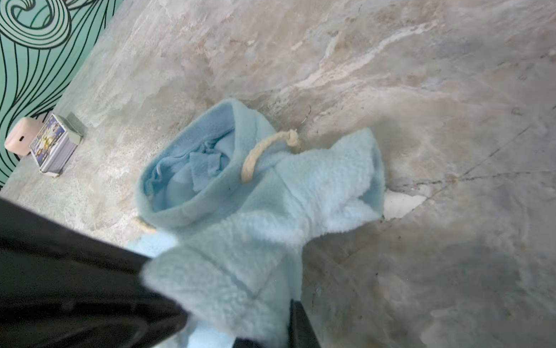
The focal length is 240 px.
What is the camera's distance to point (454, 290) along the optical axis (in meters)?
0.103

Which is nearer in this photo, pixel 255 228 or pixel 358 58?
pixel 255 228

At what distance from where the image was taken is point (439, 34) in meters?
0.149

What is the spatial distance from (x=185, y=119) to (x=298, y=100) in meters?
0.118

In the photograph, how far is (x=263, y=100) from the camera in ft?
0.635

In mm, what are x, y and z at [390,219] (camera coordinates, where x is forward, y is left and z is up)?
(124, -57, -22)

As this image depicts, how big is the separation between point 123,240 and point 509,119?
27.6cm

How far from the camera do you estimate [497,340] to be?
0.303ft

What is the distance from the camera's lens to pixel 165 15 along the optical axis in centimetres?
34.3

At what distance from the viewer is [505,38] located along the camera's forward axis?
0.431ft

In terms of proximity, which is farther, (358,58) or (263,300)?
(358,58)

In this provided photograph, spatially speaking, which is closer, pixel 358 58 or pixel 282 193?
pixel 282 193

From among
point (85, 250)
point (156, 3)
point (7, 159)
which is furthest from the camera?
point (7, 159)

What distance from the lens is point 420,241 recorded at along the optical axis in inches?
4.51

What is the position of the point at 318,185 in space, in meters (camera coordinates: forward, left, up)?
(0.090, -0.015, -0.004)

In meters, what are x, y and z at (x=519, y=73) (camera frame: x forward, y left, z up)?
(0.122, -0.121, 0.047)

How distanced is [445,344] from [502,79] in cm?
12.3

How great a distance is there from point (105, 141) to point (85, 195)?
0.065 meters

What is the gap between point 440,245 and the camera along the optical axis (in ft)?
0.364

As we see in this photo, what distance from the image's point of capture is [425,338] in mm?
102

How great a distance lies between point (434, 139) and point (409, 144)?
12 millimetres

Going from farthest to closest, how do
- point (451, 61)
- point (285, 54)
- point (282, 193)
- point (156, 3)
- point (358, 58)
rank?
point (156, 3), point (285, 54), point (358, 58), point (451, 61), point (282, 193)

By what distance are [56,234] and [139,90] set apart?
286 millimetres
